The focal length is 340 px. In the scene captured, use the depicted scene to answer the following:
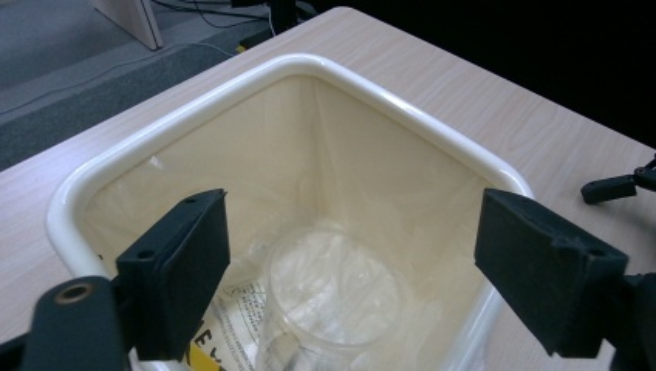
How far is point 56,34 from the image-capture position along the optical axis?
5.020 feet

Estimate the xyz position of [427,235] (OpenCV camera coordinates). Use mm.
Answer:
(64, 32, 217)

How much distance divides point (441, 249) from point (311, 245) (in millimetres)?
106

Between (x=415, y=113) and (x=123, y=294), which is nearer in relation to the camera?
(x=123, y=294)

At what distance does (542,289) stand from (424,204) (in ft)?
0.438

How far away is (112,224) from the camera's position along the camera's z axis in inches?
5.95

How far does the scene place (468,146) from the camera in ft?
0.532

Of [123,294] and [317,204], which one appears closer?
[123,294]

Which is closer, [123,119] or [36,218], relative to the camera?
[36,218]

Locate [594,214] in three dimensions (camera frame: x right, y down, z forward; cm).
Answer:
(26.7, 2.8, 33.3)

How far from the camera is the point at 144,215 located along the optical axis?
0.549ft

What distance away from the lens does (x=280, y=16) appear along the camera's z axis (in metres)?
1.445

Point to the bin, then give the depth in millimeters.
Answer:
[310, 64], 191 millimeters

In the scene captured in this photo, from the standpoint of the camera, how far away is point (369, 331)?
241mm

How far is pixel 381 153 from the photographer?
0.204 m

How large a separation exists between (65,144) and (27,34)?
5.679ft

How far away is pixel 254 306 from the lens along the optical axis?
24.5 cm

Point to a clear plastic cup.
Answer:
[336, 288]

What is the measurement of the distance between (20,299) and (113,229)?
17.0cm
